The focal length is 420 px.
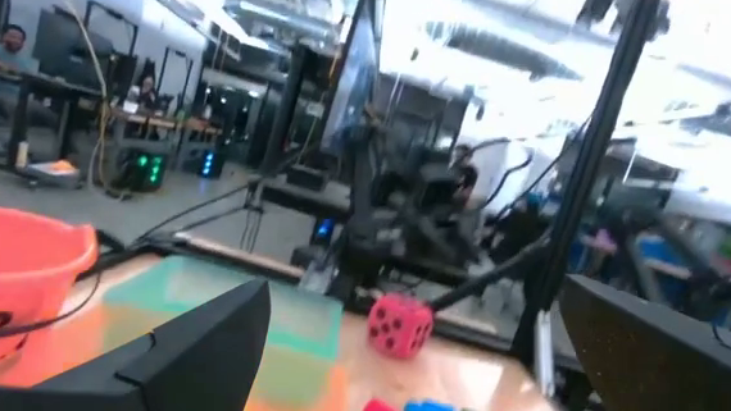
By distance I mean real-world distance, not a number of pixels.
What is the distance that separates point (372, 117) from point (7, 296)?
666 millimetres

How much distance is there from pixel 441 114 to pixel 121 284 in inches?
177.50

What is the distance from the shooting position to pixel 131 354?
67 millimetres

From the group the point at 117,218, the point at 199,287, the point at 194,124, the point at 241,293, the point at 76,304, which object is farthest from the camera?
the point at 194,124

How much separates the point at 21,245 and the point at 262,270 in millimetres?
444

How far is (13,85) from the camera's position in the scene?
3.663 m

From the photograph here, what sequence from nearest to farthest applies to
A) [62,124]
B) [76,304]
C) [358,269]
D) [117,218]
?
[76,304]
[358,269]
[117,218]
[62,124]

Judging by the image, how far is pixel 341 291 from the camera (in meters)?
0.780

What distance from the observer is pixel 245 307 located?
0.296ft

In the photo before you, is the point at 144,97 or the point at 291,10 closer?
the point at 144,97

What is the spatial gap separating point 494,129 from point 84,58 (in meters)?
4.173

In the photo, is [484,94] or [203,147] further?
[203,147]

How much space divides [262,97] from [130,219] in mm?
2360

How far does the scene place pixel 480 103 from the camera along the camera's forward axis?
181.60 inches

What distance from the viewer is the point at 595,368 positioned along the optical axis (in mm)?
90

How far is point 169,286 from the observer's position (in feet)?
1.860

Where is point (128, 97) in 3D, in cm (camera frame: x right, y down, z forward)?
(-250.8, -114.1, 447.0)

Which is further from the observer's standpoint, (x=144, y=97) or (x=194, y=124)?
(x=194, y=124)

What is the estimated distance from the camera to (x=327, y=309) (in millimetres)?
612

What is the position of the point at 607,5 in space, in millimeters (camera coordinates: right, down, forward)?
(2394, -1979, 4089)

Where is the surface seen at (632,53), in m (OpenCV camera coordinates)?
(0.469, -0.268, 0.721)

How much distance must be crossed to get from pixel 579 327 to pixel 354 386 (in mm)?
477

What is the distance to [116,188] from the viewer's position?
436.1 cm
